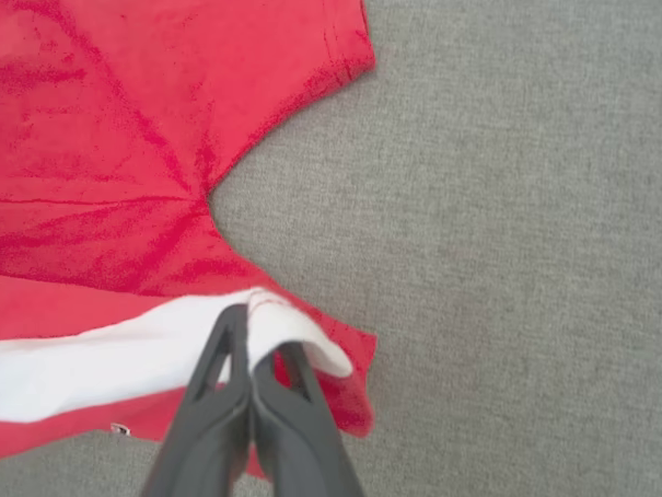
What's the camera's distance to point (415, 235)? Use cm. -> 22.4
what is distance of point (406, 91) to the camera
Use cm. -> 24.4
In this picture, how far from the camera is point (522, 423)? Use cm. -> 20.2
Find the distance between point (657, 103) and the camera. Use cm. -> 22.9
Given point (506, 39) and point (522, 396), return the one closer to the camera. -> point (522, 396)
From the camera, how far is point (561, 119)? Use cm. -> 23.1
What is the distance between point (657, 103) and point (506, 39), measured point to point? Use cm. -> 6.4
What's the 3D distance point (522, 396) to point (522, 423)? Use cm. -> 1.0
